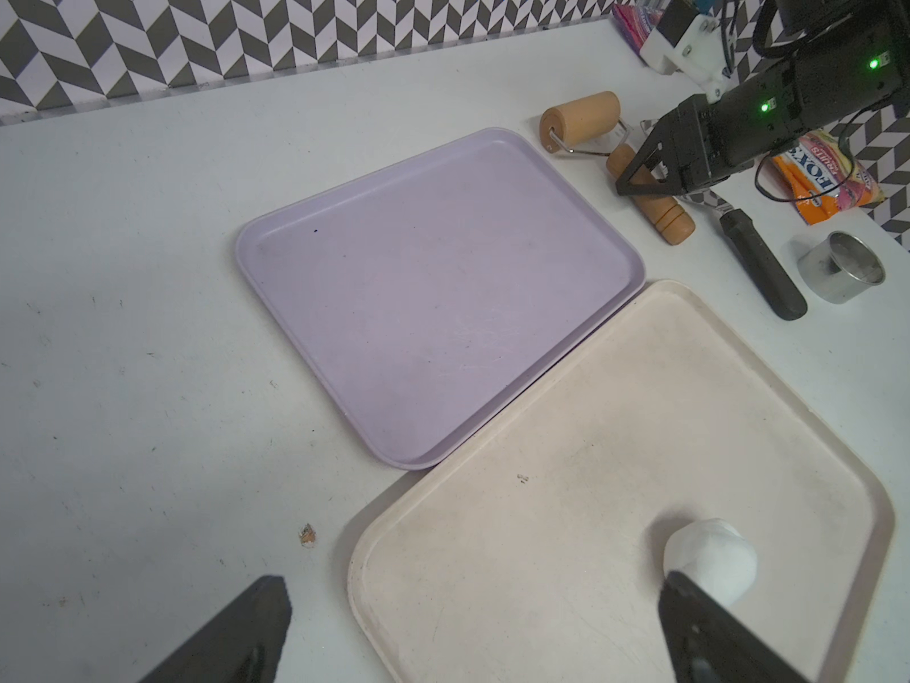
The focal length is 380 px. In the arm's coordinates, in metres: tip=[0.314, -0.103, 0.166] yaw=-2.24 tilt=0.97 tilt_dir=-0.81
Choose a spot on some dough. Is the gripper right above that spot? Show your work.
Dough: at (710, 558)
Spot straight below the gripper: (380, 564)
Error right in the picture ≈ 0.209 m
Error up in the picture ≈ 0.001 m
Picture right, in the arm's axes = (cos(yaw), sin(yaw)) = (cos(-2.24), sin(-2.24)) = (-0.620, -0.784)
Picture up, in the arm's axes = (-sin(yaw), cos(yaw)) = (0.784, -0.620)
Move = error right × picture right + error up × picture up = 0.209 × (-0.620, -0.784) + 0.001 × (0.784, -0.620) = (-0.129, -0.164) m
New position = tip + move = (0.314, -0.103) + (-0.129, -0.164) = (0.185, -0.267) m
Distance to move = √((-0.129)² + (-0.164)²) = 0.209 m
Lined up (within 0.02 m)? 0.209 ≥ 0.02, so no
